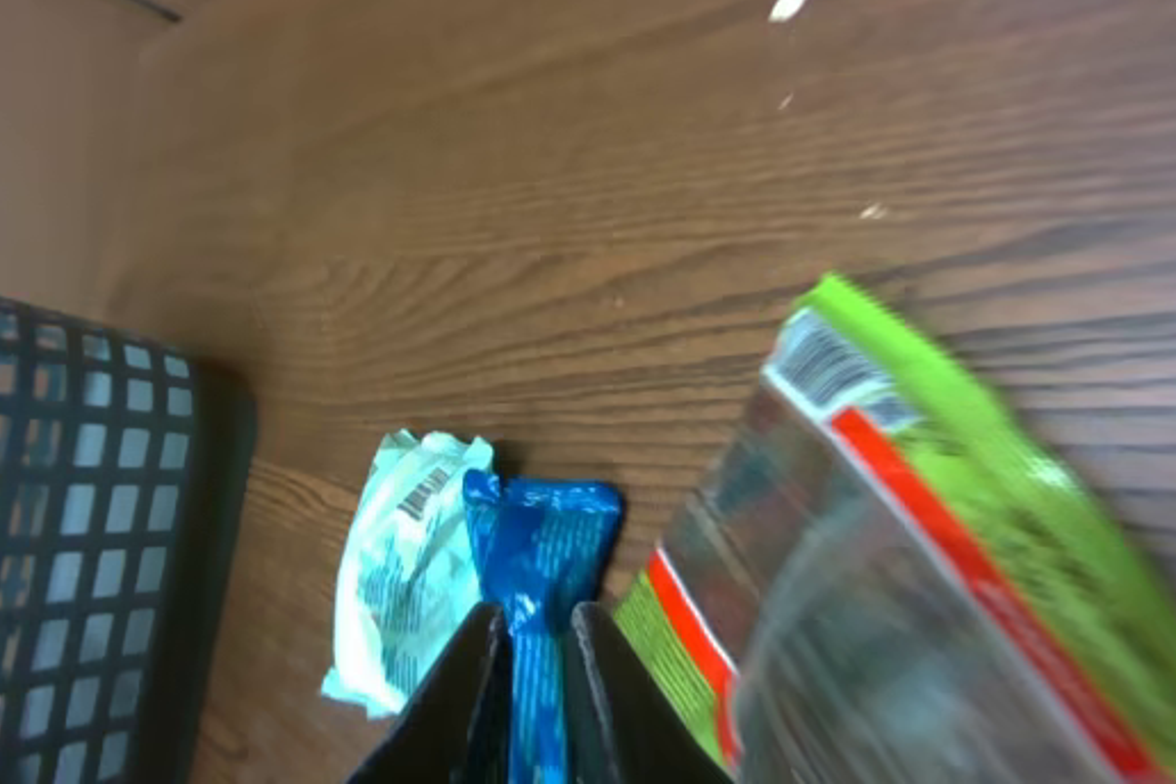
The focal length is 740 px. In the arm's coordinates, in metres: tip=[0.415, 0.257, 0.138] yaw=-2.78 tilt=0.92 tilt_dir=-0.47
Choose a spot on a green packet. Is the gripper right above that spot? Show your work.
Green packet: at (901, 621)
Where the gripper would land: (817, 592)
Error right in the picture ≈ 0.016 m
Error up in the picture ≈ -0.005 m
Picture right, in the arm's axes = (cos(yaw), sin(yaw)) = (cos(-2.78), sin(-2.78)) = (-0.935, -0.354)
Picture up, in the arm's axes = (-sin(yaw), cos(yaw)) = (0.354, -0.935)
Move = error right * picture right + error up * picture up = 0.016 * (-0.935, -0.354) + (-0.005) * (0.354, -0.935) = (-0.017, -0.001) m
Goal = tip + move = (0.415, 0.257) + (-0.017, -0.001) = (0.398, 0.256) m
Distance to move = sqrt((-0.017)^2 + (-0.001)^2) = 0.017 m
Lined up (within 0.02 m)? 0.017 < 0.02, so yes
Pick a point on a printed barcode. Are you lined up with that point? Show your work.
Printed barcode: at (821, 365)
Where the gripper would land: (817, 592)
Error right in the picture ≈ -0.005 m
Error up in the picture ≈ 0.055 m
Picture right, in the arm's axes = (cos(yaw), sin(yaw)) = (cos(-2.78), sin(-2.78)) = (-0.935, -0.354)
Picture up, in the arm's axes = (-sin(yaw), cos(yaw)) = (0.354, -0.935)
Move = error right * picture right + error up * picture up = -0.005 * (-0.935, -0.354) + 0.055 * (0.354, -0.935) = (0.024, -0.050) m
Goal = tip + move = (0.415, 0.257) + (0.024, -0.050) = (0.439, 0.207) m
Distance to move = sqrt(0.024^2 + (-0.050)^2) = 0.055 m
Lined up (within 0.02 m)? 0.055 >= 0.02, so no
